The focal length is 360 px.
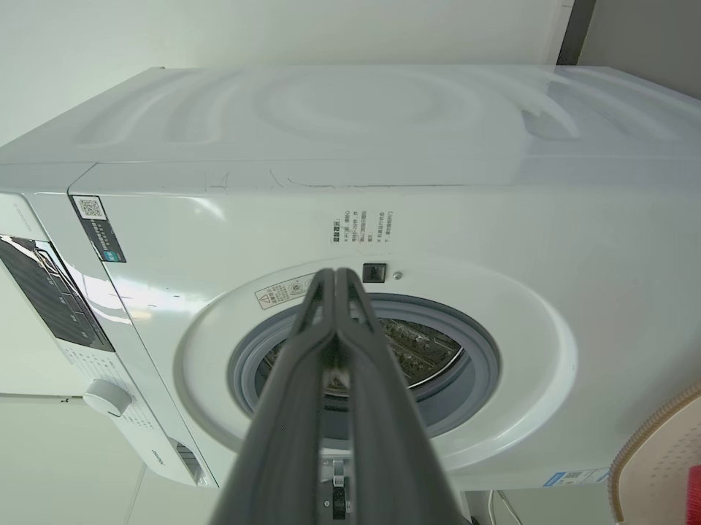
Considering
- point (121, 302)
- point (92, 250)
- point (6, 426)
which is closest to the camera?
point (92, 250)

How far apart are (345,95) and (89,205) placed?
1.131 ft

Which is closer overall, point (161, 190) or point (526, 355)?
point (161, 190)

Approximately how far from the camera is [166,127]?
364 millimetres

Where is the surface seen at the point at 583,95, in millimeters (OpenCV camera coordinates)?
(327, -235, 510)

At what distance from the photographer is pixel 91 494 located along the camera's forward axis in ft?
3.825

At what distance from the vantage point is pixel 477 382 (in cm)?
47.3

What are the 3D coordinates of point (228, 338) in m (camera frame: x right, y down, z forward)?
(-0.139, 0.086, 0.400)

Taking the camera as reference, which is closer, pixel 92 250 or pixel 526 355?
pixel 92 250

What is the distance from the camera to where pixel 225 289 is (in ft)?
1.081

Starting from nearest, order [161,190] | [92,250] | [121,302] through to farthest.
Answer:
[161,190]
[92,250]
[121,302]

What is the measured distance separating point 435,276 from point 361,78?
0.387 metres

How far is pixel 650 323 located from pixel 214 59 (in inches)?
32.90

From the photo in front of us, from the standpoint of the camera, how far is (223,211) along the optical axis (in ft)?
0.910

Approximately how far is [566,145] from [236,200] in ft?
0.998

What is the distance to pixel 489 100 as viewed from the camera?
0.473m

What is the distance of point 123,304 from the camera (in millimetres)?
343

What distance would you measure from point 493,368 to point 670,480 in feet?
0.964

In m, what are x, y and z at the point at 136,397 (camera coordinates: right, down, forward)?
(-0.280, 0.177, 0.453)

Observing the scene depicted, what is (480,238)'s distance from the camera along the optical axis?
0.304 m

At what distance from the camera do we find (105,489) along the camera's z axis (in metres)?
1.177

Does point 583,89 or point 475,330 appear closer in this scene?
point 475,330

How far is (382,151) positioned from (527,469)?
59.1 centimetres
